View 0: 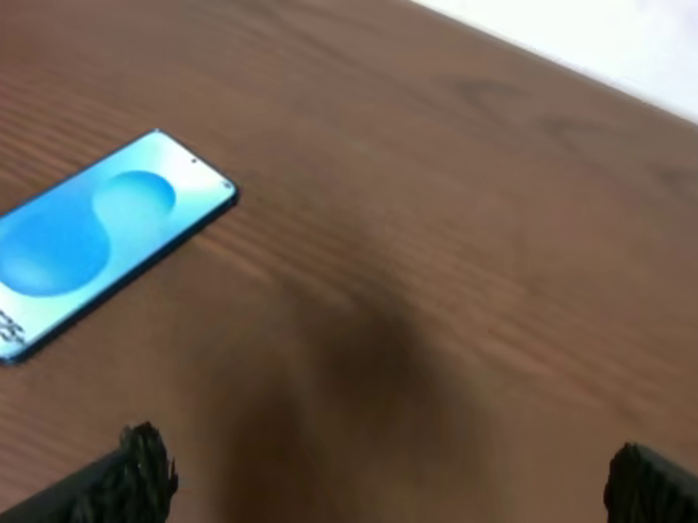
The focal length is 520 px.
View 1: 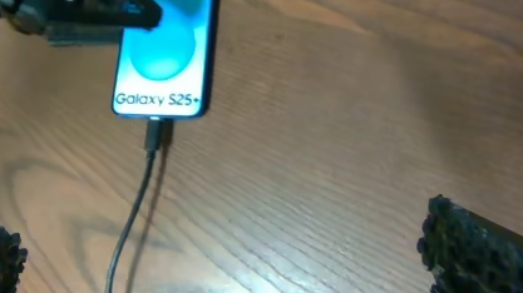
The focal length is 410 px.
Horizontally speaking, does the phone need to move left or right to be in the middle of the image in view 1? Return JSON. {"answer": "right"}
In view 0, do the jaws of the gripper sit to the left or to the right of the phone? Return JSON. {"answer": "right"}
